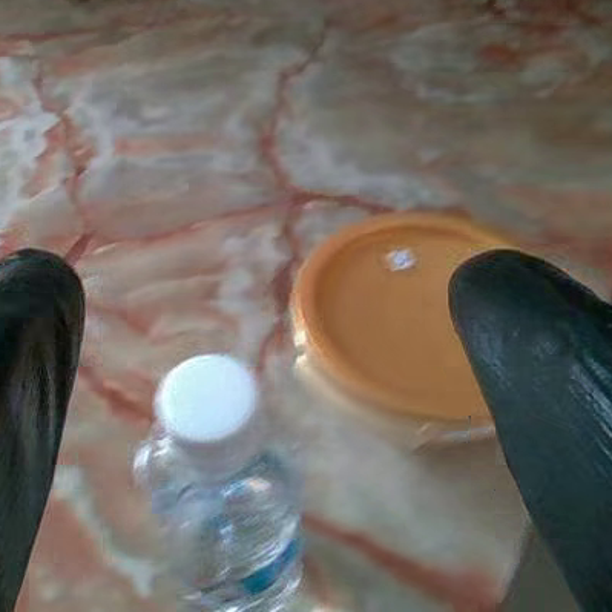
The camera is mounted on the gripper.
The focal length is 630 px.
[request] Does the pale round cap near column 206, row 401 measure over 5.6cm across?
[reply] no
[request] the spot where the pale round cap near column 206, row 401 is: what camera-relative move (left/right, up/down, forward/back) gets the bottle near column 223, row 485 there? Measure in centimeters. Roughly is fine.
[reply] left 0cm, up 3cm, back 1cm
